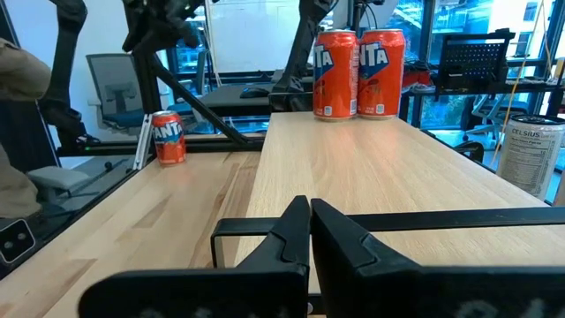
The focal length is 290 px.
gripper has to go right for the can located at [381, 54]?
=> Yes.
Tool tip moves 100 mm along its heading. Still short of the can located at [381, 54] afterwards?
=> Yes.
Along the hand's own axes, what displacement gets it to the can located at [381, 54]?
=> Right: 117 mm, up: 54 mm and forward: 318 mm.
